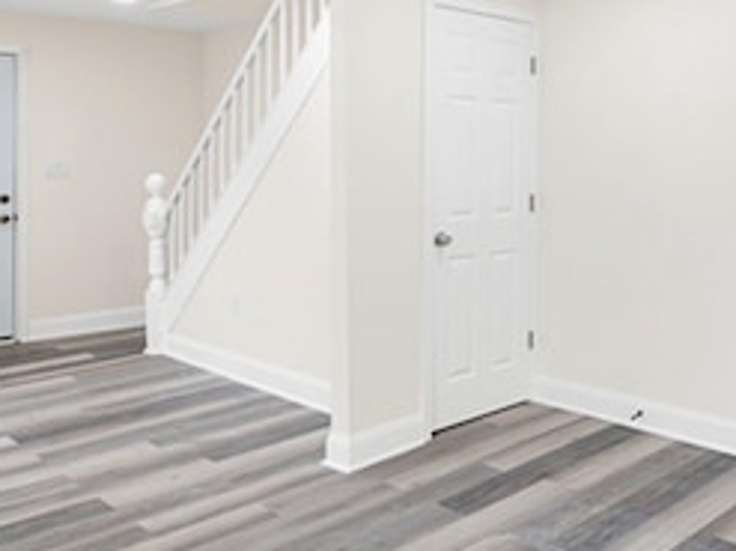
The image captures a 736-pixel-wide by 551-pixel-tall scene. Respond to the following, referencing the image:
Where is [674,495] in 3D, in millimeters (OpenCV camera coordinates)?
(1256, 893, 3345)

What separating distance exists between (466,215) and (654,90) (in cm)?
115

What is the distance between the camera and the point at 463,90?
13.6 ft

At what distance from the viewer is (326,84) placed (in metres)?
4.58

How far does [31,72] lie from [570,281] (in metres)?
4.42

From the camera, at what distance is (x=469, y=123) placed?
4198 millimetres

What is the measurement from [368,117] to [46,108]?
12.4 ft

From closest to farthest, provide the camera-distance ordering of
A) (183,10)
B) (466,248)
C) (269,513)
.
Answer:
(269,513)
(466,248)
(183,10)

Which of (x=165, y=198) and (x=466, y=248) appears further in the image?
(x=165, y=198)

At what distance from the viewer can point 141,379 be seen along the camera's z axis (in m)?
5.65

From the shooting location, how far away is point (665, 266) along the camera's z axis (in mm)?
3947

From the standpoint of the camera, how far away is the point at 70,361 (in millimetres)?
6194

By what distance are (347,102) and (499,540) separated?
192 cm

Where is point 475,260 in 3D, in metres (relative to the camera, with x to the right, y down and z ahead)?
(0.58, -0.09, 4.33)

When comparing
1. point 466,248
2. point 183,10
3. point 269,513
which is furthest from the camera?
point 183,10

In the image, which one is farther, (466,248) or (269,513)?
(466,248)

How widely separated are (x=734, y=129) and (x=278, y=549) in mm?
2545

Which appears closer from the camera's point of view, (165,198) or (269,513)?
(269,513)

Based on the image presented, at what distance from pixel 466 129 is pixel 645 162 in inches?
36.5

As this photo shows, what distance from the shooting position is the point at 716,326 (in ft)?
12.3

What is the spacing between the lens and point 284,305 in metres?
5.09

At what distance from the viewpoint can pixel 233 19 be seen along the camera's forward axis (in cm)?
655

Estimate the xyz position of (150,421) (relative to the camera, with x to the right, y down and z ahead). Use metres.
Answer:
(-1.05, 0.71, 4.80)
